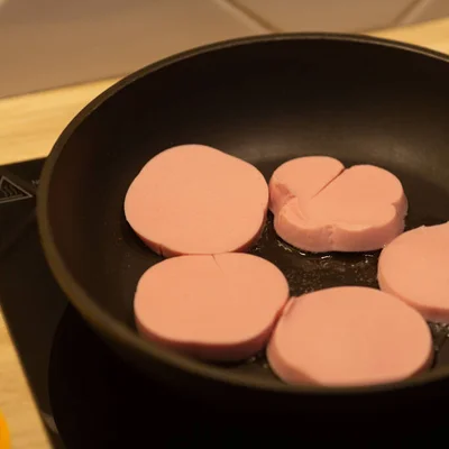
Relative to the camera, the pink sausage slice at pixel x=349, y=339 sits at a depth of 636mm.
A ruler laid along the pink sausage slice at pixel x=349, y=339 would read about 77mm.
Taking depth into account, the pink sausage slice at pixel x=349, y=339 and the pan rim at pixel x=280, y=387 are 85mm apart.
